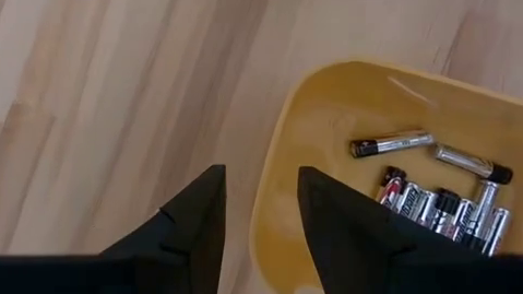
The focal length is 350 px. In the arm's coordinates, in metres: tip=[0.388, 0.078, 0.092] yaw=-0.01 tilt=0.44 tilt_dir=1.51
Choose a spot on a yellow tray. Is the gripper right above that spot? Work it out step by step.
Yellow tray: pixel (313, 138)
Where the gripper would land: (243, 167)
Offset right in the picture ≈ 0.040 m
Offset up in the picture ≈ 0.016 m
Picture right, in the arm's axes = (cos(yaw), sin(yaw)) = (cos(-0.01), sin(-0.01)) = (1.000, -0.010)
Picture up, in the arm's axes = (-sin(yaw), cos(yaw)) = (0.010, 1.000)
Move = offset right × picture right + offset up × picture up = 0.040 × (1.000, -0.010) + 0.016 × (0.010, 1.000) = (0.040, 0.016) m
Target = tip + move = (0.388, 0.078) + (0.040, 0.016) = (0.428, 0.094) m
Distance to move = √(0.040² + 0.016²) = 0.043 m
Lined up (within 0.02 m)? 0.043 ≥ 0.02, so no
